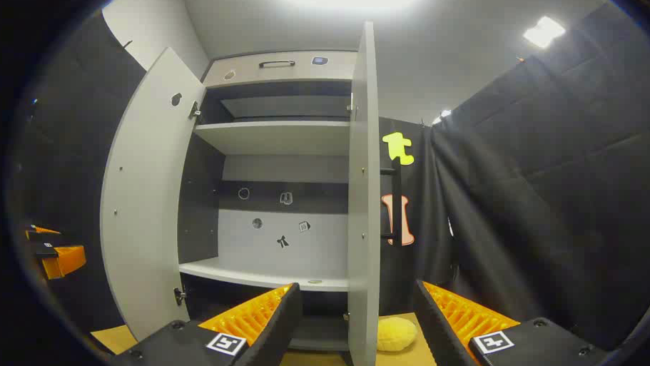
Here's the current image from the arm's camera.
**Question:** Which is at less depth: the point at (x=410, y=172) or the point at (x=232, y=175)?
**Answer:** the point at (x=232, y=175)

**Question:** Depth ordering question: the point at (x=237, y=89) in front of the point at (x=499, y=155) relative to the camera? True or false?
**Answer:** true

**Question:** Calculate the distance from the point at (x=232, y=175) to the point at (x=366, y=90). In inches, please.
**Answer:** about 27.2 inches

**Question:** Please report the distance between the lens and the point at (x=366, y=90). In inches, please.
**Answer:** about 12.2 inches

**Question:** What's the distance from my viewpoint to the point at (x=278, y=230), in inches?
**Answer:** about 30.8 inches

